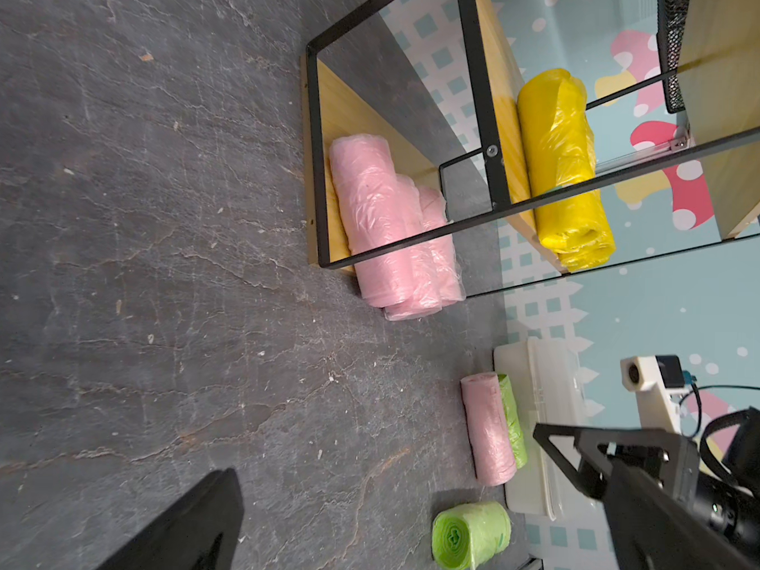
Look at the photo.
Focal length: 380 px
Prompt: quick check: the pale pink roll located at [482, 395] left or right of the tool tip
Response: right

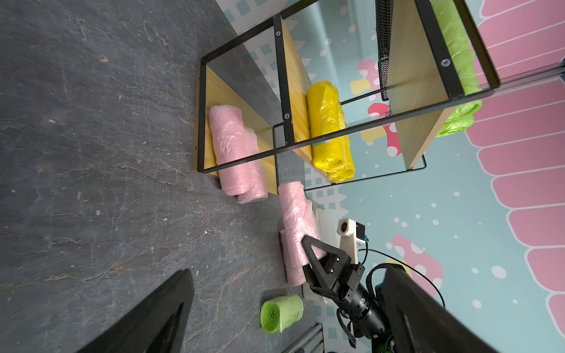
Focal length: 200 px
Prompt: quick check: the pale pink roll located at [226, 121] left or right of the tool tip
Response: left

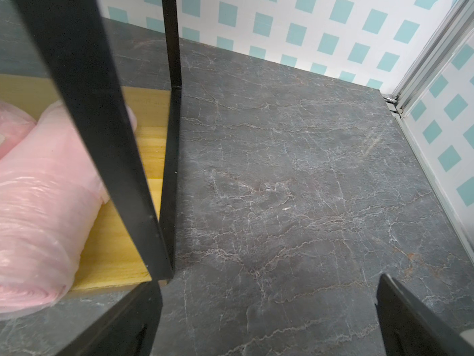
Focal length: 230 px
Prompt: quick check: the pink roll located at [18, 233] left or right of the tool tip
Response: left

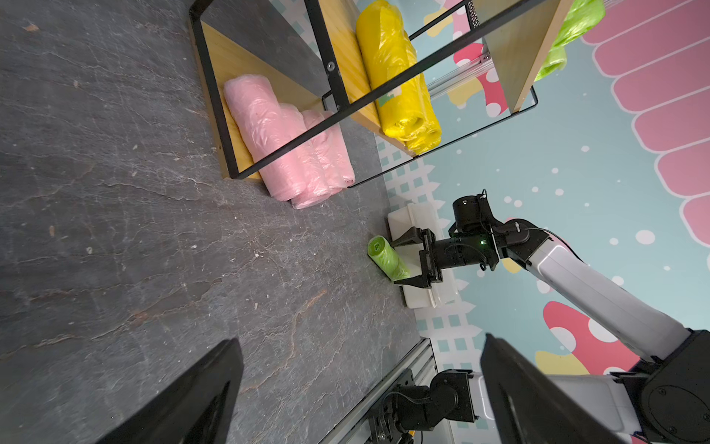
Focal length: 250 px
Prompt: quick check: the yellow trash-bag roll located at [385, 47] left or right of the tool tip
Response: right

